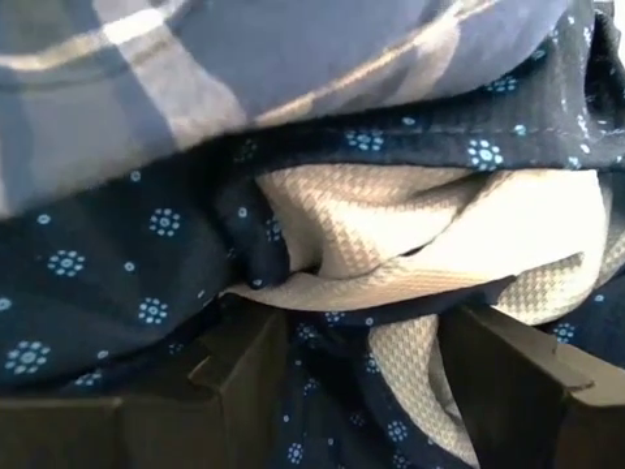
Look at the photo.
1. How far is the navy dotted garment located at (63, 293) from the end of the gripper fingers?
0.067 m
